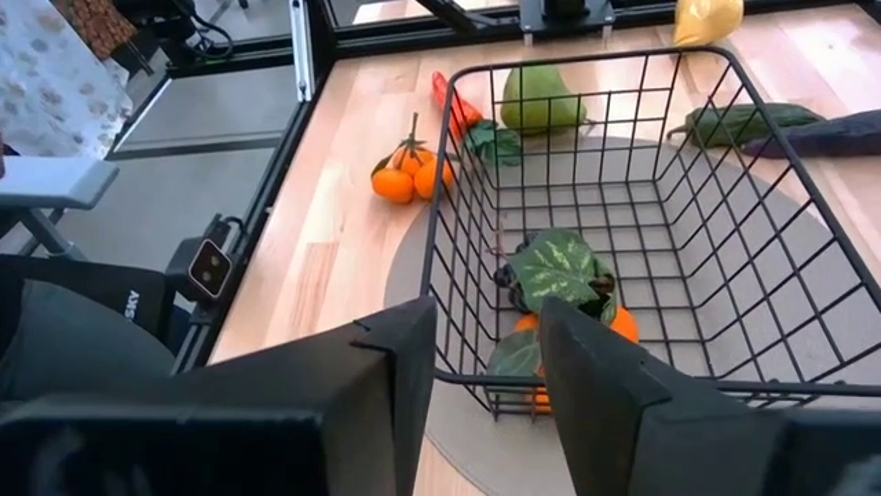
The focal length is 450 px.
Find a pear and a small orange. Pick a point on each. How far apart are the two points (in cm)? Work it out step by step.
Pear: at (545, 117), depth ≈ 43.3 cm
Small orange: at (390, 179), depth ≈ 43.8 cm
Difference across the image ≈ 16.2 cm
Depth difference = 43.8 - 43.3 = 0.5 cm
Straight-line distance = √(difference across the image² + depth difference²) = √(16.2² + 0.5²) = 16.2 cm
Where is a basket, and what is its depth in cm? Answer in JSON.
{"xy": [635, 186], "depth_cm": 42.6}
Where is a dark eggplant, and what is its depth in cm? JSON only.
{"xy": [845, 137], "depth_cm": 39.7}
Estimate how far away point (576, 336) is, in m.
0.082
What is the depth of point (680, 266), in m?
0.356
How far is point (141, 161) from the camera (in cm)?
195.3
